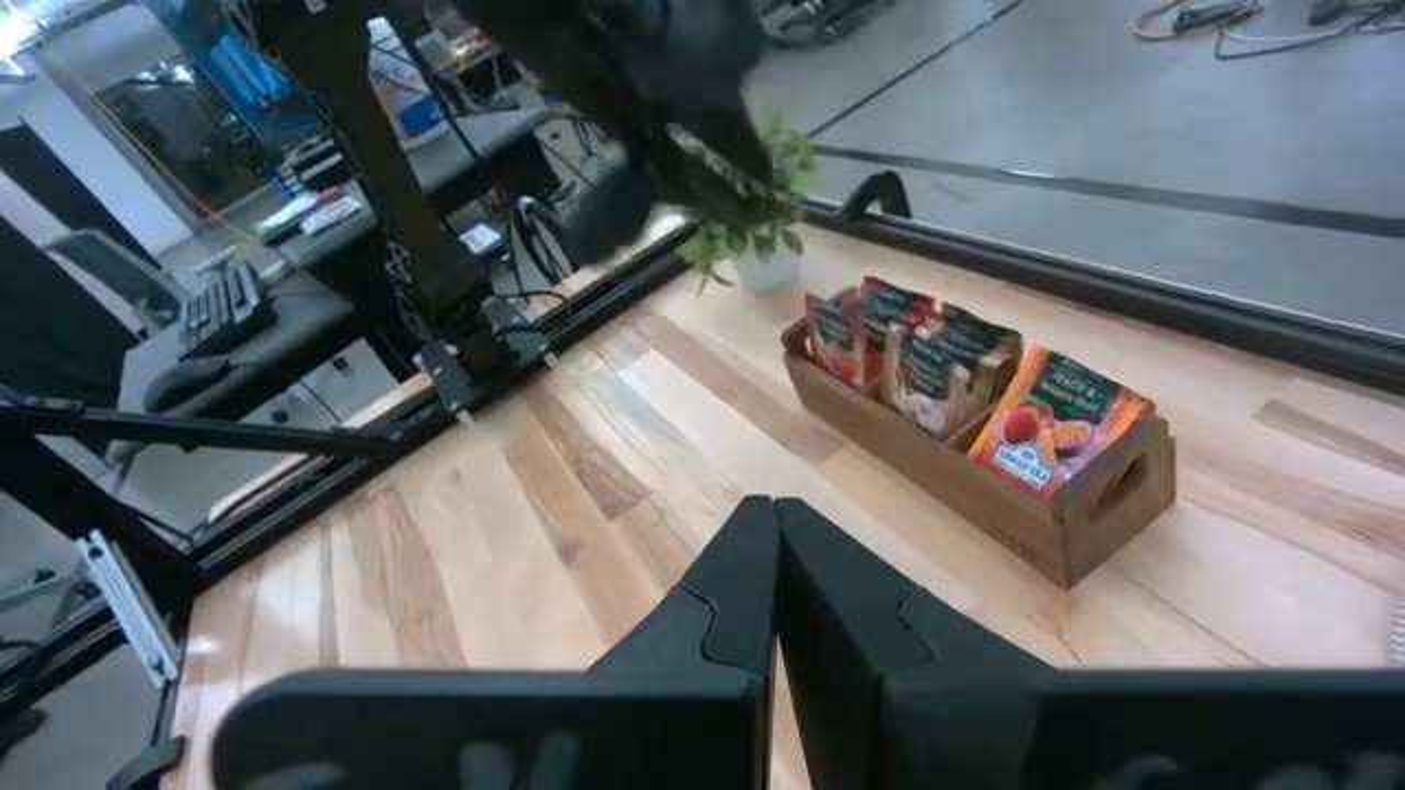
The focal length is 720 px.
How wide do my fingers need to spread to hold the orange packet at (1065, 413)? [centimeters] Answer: The width of the orange packet at (1065, 413) is 5.7 cm.
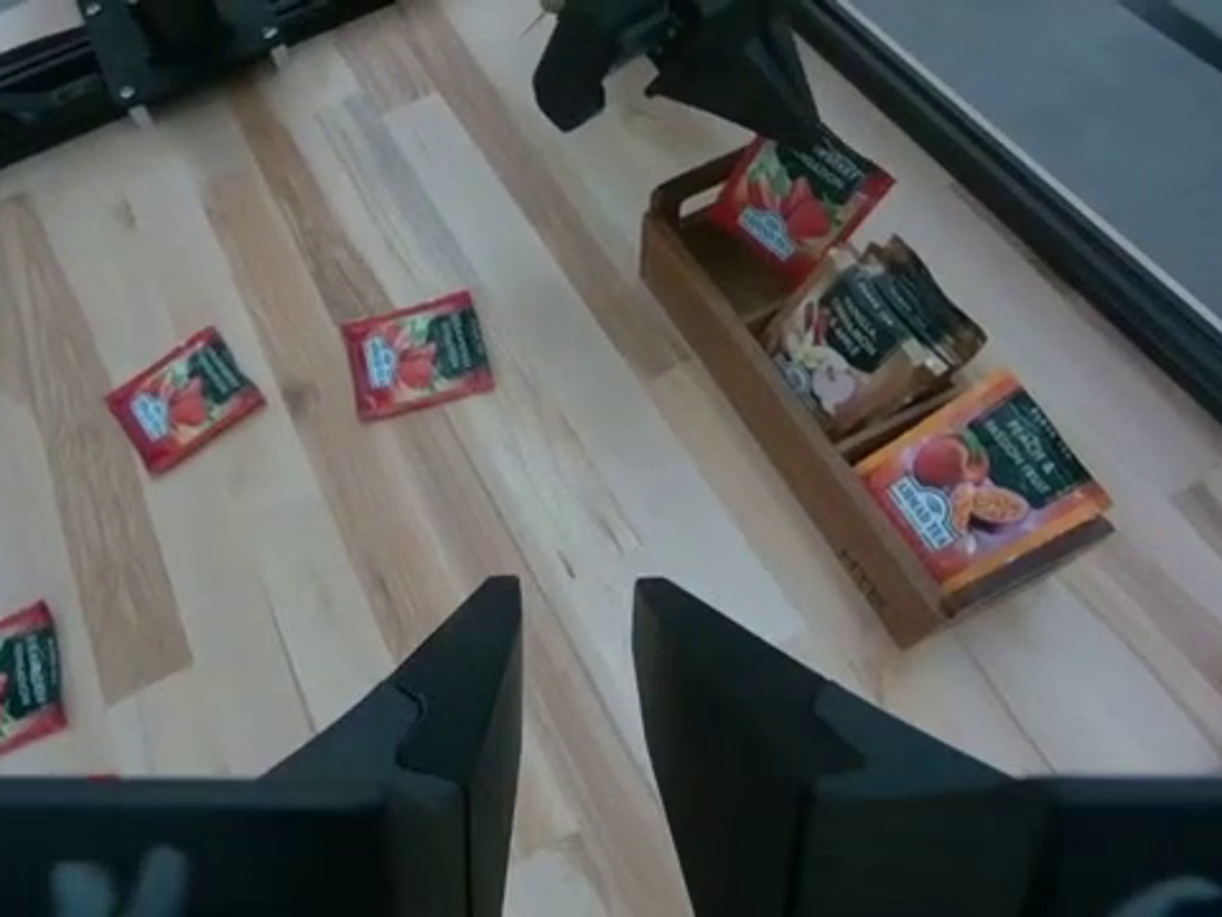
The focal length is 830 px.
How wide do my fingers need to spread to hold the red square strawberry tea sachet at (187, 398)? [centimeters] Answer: The width of the red square strawberry tea sachet at (187, 398) is 7.0 cm.
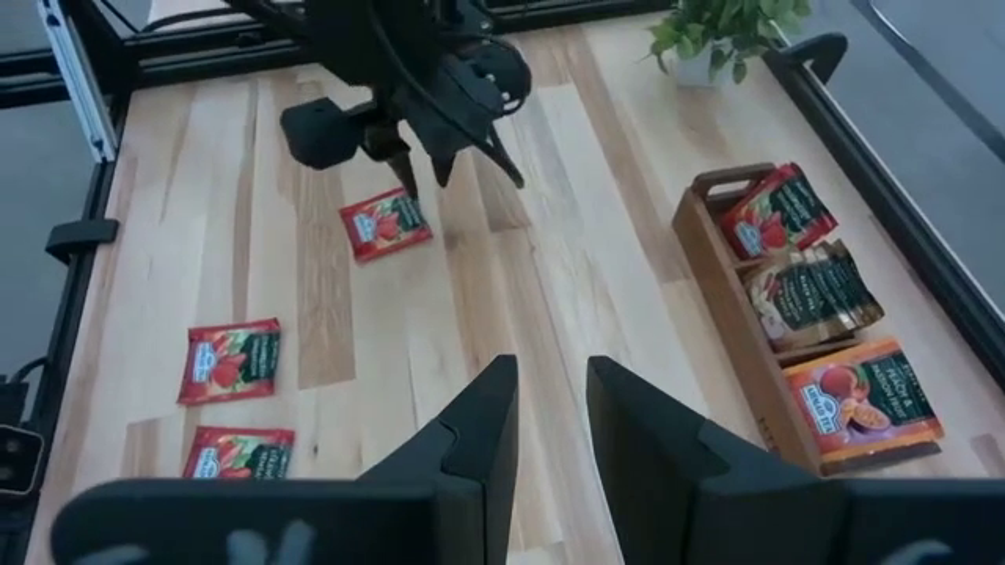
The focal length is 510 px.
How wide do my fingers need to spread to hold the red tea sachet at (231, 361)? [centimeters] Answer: The width of the red tea sachet at (231, 361) is 7.4 cm.
